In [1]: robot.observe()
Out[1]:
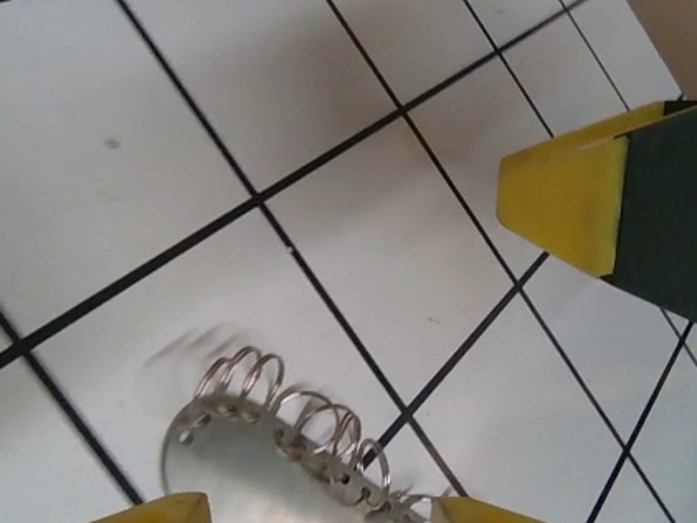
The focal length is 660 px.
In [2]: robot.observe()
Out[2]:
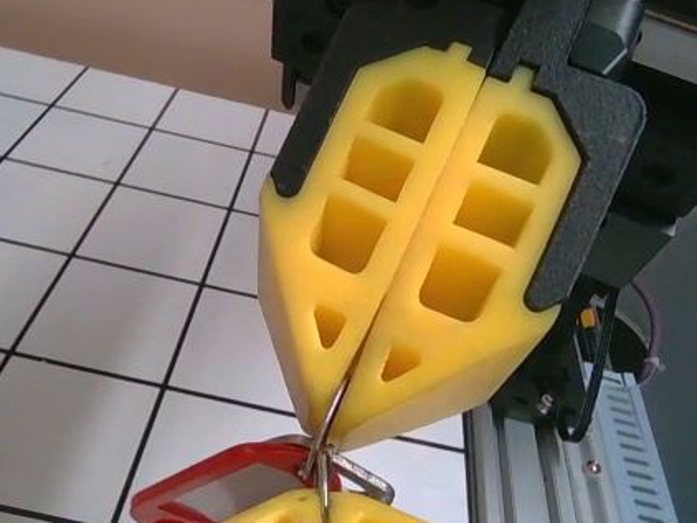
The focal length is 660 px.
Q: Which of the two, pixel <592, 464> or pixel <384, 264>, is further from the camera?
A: pixel <592, 464>
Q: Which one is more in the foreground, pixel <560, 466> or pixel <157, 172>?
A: pixel <560, 466>
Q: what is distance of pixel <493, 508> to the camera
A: 39.5 cm
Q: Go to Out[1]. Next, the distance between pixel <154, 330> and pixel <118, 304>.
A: 1.4 cm
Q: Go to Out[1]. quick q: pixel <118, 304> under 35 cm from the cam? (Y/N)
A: Y
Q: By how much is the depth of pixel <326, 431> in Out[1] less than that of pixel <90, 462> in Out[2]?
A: 12.7 cm
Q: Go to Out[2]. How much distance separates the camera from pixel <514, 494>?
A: 40.9 cm
